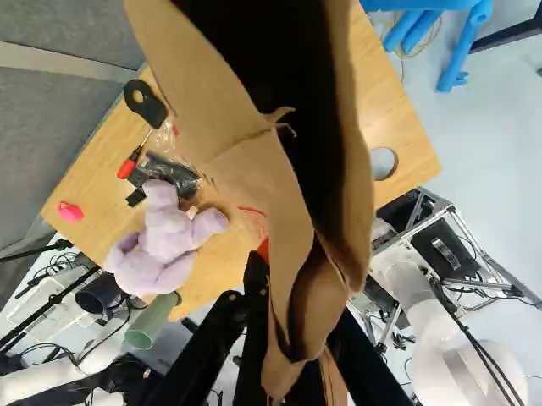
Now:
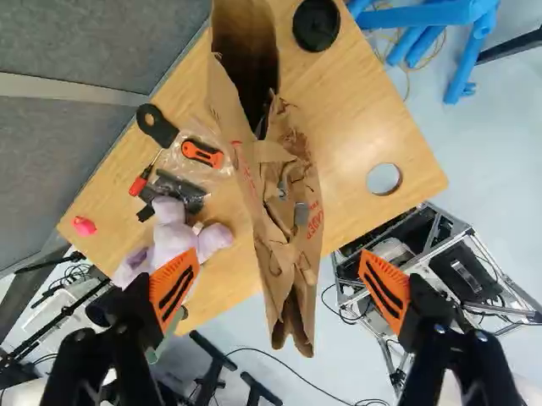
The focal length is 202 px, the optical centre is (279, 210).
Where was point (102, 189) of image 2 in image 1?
[88, 171]
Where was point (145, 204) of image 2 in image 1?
[134, 188]
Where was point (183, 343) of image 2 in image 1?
[175, 330]
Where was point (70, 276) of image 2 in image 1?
[56, 264]
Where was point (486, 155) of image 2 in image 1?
[475, 144]
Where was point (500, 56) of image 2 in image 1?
[493, 45]
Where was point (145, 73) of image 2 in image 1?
[133, 45]
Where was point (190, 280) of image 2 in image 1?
moved
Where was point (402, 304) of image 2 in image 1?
moved
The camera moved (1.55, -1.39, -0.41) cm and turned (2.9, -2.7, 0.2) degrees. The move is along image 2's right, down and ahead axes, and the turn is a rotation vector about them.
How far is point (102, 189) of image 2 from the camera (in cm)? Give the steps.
Same point in image 1: (88, 171)
Lens distortion: small
Corrected for the turn = (88, 171) rotated by (-2.9, 2.7, -0.2) degrees = (107, 184)
Disparity in x = 107 - 102 = 5 px, too small to triangulate
Estimated depth ≈ 60.2 cm
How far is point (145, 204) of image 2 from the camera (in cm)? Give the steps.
Same point in image 1: (134, 188)
Lens distortion: small
Corrected for the turn = (134, 188) rotated by (-2.9, 2.7, -0.2) degrees = (148, 199)
Disparity in y = 199 - 204 = -5 px, too small to triangulate
Estimated depth ≈ 59.9 cm
